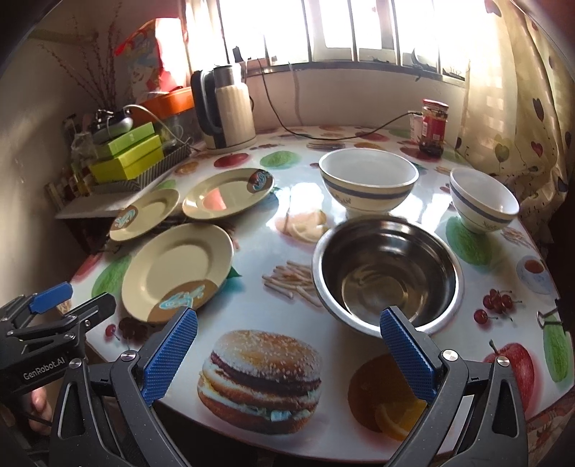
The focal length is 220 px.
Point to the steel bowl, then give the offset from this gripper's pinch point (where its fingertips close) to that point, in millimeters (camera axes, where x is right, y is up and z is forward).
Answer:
(388, 273), offset (95, 9, 64)

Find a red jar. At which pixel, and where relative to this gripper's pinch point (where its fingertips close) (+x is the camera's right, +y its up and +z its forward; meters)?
(435,126), offset (0.332, 0.302, 0.232)

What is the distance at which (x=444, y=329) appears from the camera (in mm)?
144

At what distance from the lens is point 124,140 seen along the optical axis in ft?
1.380

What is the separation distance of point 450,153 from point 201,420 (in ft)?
2.264

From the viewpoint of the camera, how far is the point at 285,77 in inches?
22.03

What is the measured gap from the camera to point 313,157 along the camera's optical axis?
0.425 metres

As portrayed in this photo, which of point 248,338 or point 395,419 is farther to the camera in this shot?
point 248,338

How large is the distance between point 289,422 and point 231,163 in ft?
1.536

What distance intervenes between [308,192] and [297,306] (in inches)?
7.57

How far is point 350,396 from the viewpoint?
124 millimetres

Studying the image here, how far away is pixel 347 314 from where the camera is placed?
0.437ft

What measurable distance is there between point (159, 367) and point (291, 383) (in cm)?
10.4

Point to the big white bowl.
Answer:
(368, 183)

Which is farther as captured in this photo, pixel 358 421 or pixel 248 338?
pixel 248 338

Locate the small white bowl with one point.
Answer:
(483, 201)

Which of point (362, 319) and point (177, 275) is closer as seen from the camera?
point (362, 319)

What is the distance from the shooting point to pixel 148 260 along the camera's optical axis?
24.5 cm

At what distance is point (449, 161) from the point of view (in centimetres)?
38.9

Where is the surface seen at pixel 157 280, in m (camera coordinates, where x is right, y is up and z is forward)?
(-0.151, -0.042, 0.224)

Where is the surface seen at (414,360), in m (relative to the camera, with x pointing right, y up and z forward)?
(0.050, -0.046, 0.067)
